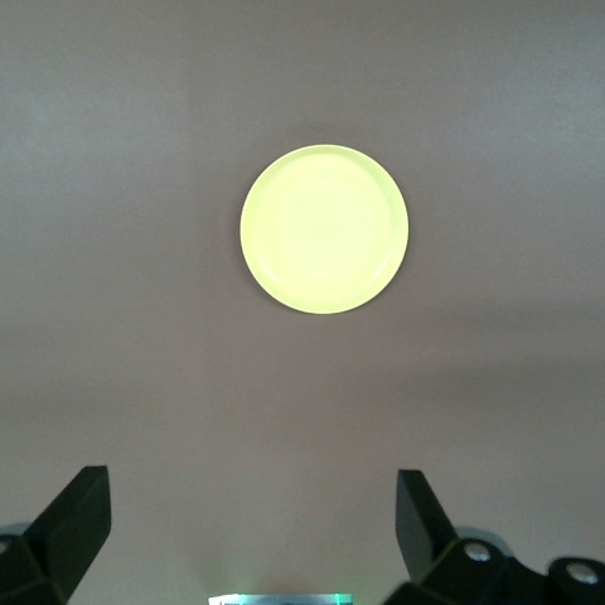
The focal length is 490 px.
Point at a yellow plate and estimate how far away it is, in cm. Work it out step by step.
Location: (325, 214)
Opposite edges: (324, 145), (324, 313)
Apparent size = 313 − 145 = 168 px
Real size ≈ 18.4 cm
Distance from the camera = focal length × real size / apparent size = 490 × 18.4 / 168 = 53.7 cm
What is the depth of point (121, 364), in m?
0.585
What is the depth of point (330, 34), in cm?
51.0
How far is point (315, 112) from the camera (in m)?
0.525
